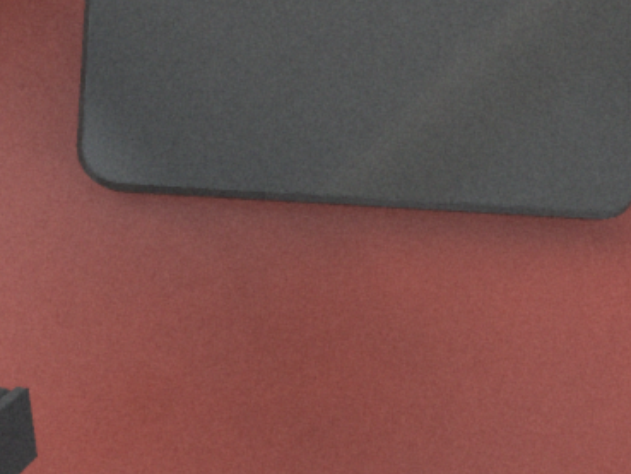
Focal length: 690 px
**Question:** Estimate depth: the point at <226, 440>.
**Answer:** Approx. 171mm

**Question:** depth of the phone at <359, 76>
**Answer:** Approx. 171mm

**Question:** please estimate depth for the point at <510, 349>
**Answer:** Approx. 180mm

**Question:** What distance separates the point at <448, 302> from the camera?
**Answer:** Approx. 179mm

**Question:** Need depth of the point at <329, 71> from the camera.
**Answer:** Approx. 170mm

